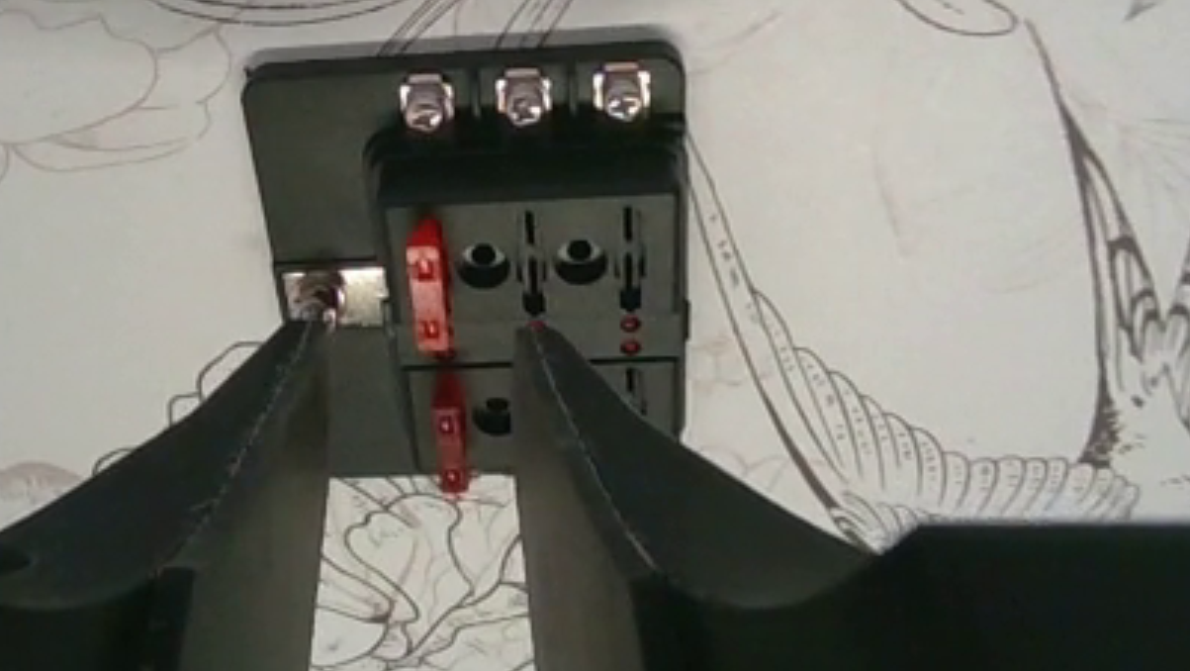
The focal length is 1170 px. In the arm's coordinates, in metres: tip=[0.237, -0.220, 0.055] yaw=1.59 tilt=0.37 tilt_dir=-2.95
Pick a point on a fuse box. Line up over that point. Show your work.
Fuse box: at (574, 268)
Spot straight below the gripper: (406, 209)
Error right in the image ≈ 0.027 m
Error up in the image ≈ -0.010 m
Image right, in the arm's axes = (cos(yaw), sin(yaw)) = (cos(1.59), sin(1.59)) = (-0.019, 1.000)
Image up, in the arm's axes = (-sin(yaw), cos(yaw)) = (-1.000, -0.019)
Move = error right × image right + error up × image up = 0.027 × (-0.019, 1.000) + (-0.010) × (-1.000, -0.019) = (0.009, 0.027) m
Target = tip + move = (0.237, -0.220) + (0.009, 0.027) = (0.246, -0.193) m
Distance to move = √(0.009² + 0.027²) = 0.028 m
Lined up to begin with (within 0.02 m)? 0.028 ≥ 0.02, so no
